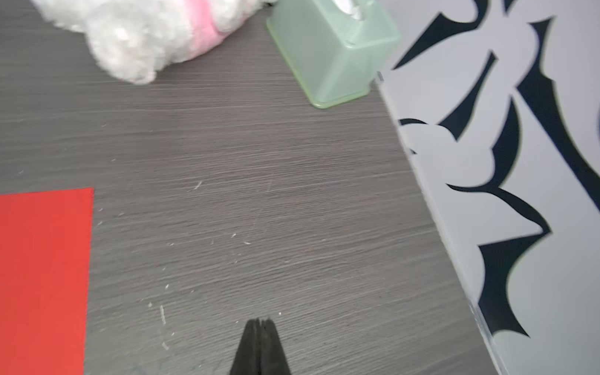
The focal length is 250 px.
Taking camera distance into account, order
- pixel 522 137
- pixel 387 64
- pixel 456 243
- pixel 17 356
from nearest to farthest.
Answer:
pixel 17 356 < pixel 522 137 < pixel 456 243 < pixel 387 64

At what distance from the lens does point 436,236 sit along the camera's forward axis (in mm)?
393

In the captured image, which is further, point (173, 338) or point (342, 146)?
point (342, 146)

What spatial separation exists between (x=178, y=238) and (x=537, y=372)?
0.466m

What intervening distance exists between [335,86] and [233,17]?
0.541ft

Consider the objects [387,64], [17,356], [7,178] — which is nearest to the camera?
[17,356]

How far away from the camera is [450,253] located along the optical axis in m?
0.394

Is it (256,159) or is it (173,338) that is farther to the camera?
(256,159)

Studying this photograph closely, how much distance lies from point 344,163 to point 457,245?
0.205 m

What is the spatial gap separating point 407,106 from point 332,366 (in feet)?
1.273

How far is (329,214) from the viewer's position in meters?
0.336

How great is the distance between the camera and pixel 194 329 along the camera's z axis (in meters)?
0.236

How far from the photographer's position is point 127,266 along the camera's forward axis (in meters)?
0.233

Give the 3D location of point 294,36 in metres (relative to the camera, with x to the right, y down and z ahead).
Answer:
(-0.011, -0.216, 0.387)

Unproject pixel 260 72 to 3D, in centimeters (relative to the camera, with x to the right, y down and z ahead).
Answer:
(-6.4, -16.5, 38.2)

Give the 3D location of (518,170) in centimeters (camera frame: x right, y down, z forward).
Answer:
(28.1, -2.0, 37.1)

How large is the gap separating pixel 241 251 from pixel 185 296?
0.073m

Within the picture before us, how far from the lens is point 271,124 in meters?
0.355

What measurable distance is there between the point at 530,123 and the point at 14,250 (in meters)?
0.597

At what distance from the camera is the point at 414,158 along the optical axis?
0.440 m

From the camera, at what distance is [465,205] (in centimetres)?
41.0

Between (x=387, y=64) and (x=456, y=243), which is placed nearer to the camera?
(x=456, y=243)

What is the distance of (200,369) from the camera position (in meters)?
0.227
